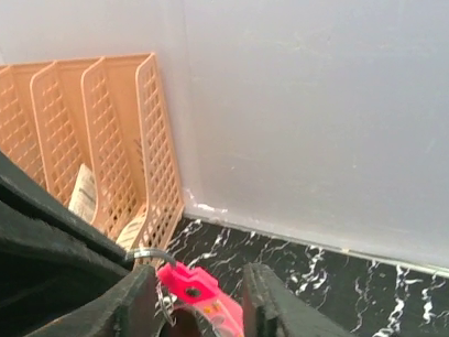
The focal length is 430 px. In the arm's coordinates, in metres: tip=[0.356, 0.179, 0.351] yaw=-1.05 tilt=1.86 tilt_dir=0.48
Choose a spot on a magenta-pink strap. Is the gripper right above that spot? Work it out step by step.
Magenta-pink strap: at (195, 286)
Where the gripper would land: below the picture
Offset right in the picture ≈ -0.006 m
Offset up in the picture ≈ 0.022 m
Picture right, in the arm's axes = (cos(yaw), sin(yaw)) = (cos(-1.05), sin(-1.05)) = (0.498, -0.867)
Picture up, in the arm's axes = (-sin(yaw), cos(yaw)) = (0.867, 0.498)
Move = offset right · picture right + offset up · picture up = -0.006 · (0.498, -0.867) + 0.022 · (0.867, 0.498) = (0.016, 0.016) m
Target = tip + move = (0.356, 0.179) + (0.016, 0.016) = (0.372, 0.195) m
Length of the move = √(0.016² + 0.016²) = 0.023 m
Lined up (within 0.02 m)? 0.023 ≥ 0.02, so no
